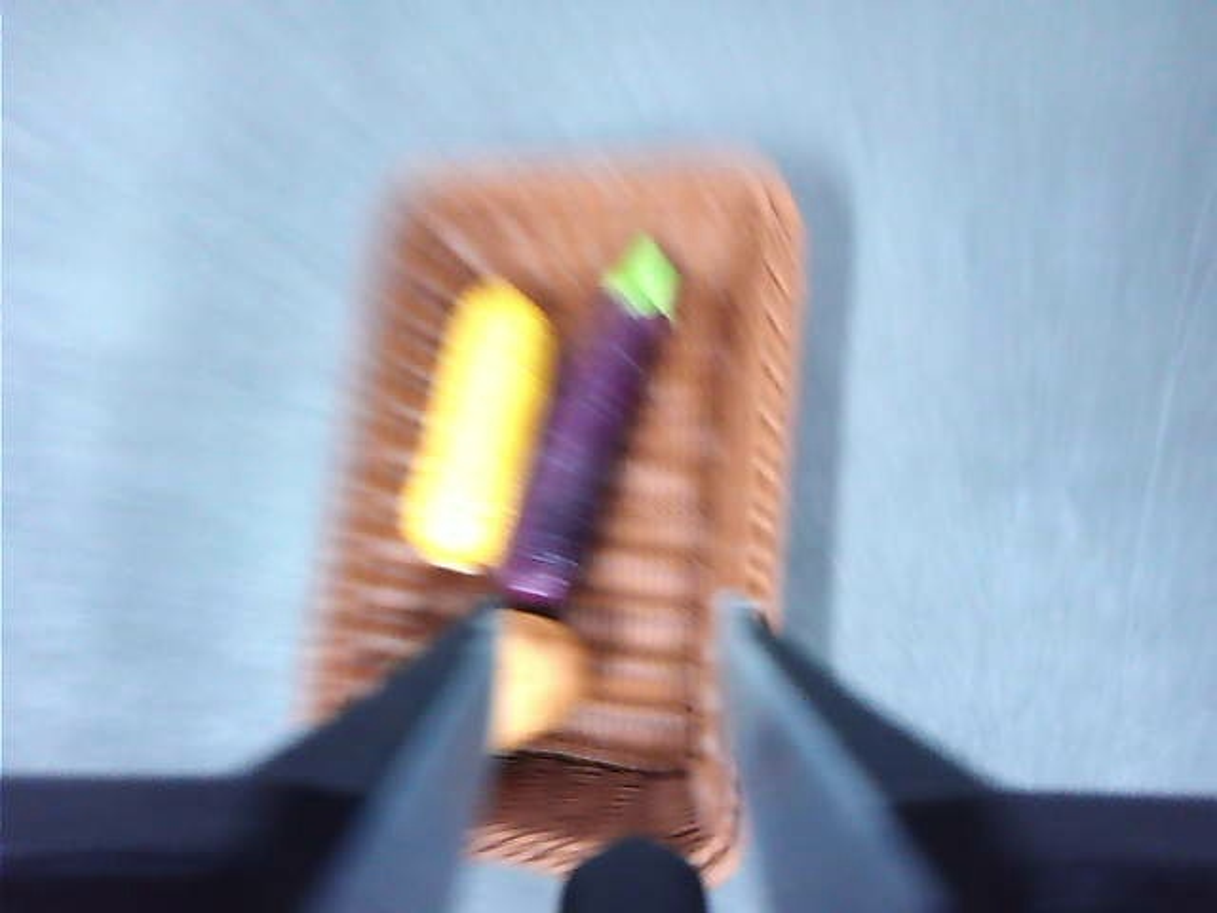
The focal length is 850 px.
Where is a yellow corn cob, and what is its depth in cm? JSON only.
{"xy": [491, 381], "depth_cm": 39.8}
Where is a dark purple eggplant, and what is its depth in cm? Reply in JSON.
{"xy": [601, 385], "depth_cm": 38.8}
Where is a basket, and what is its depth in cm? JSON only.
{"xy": [695, 514], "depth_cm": 40.5}
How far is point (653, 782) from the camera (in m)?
0.371
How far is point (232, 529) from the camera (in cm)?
46.6
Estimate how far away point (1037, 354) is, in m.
0.394
